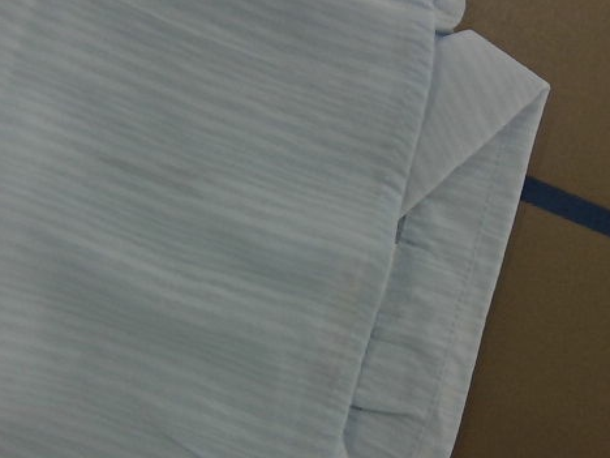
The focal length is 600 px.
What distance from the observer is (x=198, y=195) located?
21.5 centimetres

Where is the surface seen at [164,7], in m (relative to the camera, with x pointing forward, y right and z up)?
(0.217, -0.051, 0.081)

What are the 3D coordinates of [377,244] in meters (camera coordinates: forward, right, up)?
(0.223, 0.027, -0.006)

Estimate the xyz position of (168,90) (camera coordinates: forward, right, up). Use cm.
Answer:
(21.7, -4.9, 5.0)

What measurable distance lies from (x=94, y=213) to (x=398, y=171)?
109mm

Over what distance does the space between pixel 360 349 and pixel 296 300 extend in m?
0.029

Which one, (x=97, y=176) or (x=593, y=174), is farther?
(x=593, y=174)

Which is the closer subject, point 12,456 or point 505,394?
point 12,456

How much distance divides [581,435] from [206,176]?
0.559 feet

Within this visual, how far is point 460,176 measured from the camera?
0.227 meters

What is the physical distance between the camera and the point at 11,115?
0.685 feet

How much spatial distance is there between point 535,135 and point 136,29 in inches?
6.06

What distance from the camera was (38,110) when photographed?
210mm

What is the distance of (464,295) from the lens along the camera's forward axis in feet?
0.741

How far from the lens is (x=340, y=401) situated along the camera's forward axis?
22.0 cm

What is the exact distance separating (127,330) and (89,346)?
14mm

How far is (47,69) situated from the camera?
8.30 inches

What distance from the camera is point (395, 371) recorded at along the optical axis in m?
0.223

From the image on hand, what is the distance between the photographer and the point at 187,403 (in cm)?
21.3

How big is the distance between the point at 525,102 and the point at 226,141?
0.371 ft
